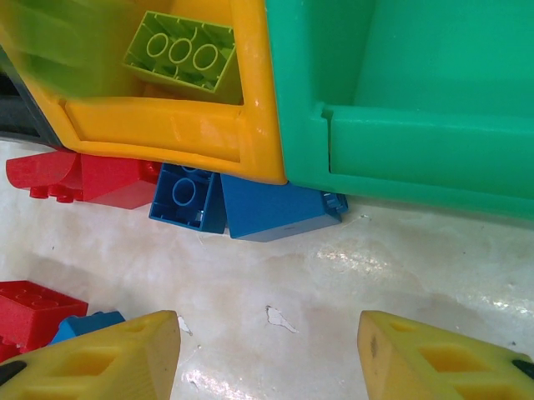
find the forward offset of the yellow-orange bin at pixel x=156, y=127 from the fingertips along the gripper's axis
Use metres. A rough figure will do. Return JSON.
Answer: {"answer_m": 0.06}
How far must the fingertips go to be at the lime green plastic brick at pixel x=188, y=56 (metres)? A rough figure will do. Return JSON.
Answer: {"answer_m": 0.13}
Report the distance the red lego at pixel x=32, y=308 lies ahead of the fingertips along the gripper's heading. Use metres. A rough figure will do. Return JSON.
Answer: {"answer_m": 0.06}
